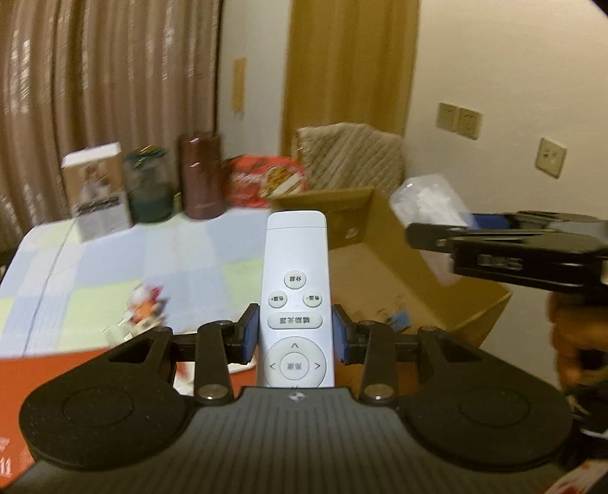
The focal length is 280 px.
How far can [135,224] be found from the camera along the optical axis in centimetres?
59.2

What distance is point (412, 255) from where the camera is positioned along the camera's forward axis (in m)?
0.462

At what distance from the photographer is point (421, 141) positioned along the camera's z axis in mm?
909

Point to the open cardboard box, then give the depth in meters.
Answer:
(399,274), 0.499 meters

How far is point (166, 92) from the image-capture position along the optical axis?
1.150 meters

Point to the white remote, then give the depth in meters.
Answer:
[296,300], 0.145 meters

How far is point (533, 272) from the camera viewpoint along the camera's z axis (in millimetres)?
94

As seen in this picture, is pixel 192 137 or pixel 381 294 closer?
pixel 381 294

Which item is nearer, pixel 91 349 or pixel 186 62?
pixel 91 349

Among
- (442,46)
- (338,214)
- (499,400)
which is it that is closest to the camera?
(499,400)

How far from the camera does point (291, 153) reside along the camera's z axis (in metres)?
0.791

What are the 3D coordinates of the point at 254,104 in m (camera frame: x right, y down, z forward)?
(-0.146, -0.472, 0.893)

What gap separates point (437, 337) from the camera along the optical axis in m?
0.085

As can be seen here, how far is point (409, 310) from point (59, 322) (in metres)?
0.581

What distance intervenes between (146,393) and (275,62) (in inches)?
33.69

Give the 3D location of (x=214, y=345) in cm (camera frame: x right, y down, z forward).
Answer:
(-2.6, 3.3, 8.4)

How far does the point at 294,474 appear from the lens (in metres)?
0.037

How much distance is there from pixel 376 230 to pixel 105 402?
1.778 ft

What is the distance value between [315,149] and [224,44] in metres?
0.863
